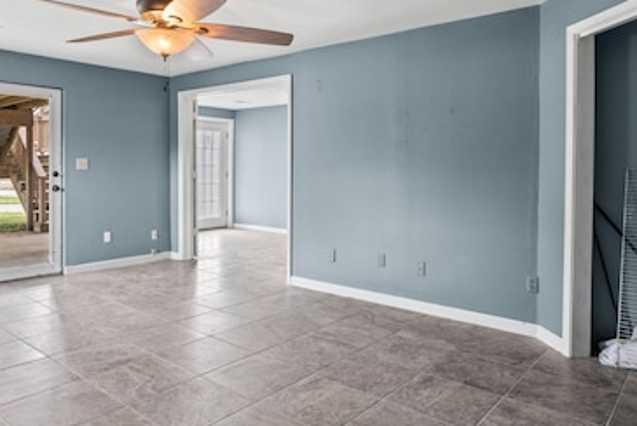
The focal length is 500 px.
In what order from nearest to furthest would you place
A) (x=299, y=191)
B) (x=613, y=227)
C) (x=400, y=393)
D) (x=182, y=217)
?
(x=400, y=393)
(x=613, y=227)
(x=299, y=191)
(x=182, y=217)

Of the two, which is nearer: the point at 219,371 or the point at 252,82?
the point at 219,371

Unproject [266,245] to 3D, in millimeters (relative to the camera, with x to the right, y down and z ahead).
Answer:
(-884, 504, 8202)

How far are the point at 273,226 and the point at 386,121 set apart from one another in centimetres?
545

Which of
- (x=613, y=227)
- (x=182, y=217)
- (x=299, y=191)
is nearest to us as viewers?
(x=613, y=227)

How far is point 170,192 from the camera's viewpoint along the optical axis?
6849 millimetres

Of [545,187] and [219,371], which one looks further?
[545,187]

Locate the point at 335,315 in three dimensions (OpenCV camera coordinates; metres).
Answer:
(0.14, 0.88, 4.49)

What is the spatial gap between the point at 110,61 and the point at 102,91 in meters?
0.44

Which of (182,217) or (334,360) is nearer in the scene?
(334,360)

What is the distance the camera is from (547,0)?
3.69 metres

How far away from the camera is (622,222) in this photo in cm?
377

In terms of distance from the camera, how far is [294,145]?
17.7 feet

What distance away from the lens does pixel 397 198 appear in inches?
186

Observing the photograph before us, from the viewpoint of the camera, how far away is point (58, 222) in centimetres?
574

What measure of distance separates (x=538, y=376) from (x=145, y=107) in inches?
213

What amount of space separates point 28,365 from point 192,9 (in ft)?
8.16

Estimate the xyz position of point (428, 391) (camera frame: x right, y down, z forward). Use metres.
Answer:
(0.63, 1.03, 3.04)

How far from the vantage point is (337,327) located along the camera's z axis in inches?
164

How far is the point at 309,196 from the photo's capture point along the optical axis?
5.33m

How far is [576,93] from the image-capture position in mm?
3419

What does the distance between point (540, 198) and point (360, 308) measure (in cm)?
183

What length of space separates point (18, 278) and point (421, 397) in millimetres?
4697
